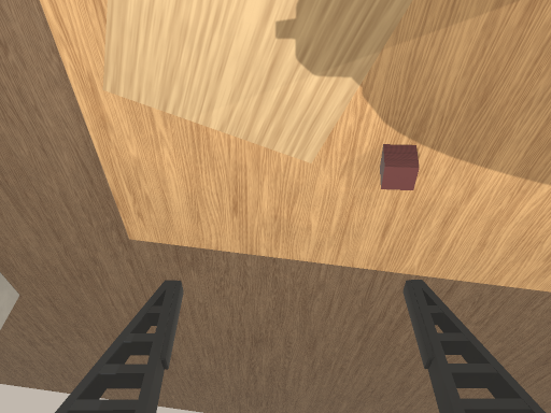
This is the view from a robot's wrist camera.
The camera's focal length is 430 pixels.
Along the approach vector, what's the offset from the TCP to the block at <398, 167> in cm? Digits only. 31.7
Along the approach vector, what's the offset from the TCP to the surface at <313, 97> in cm? Digits only. 35.7
Along the approach vector, what's the offset from the TCP to the surface at <368, 100> in cm? Digits only. 35.0
Along the approach vector, what's the offset from the TCP to the surface at <477, 17> in cm? Digits only. 32.5
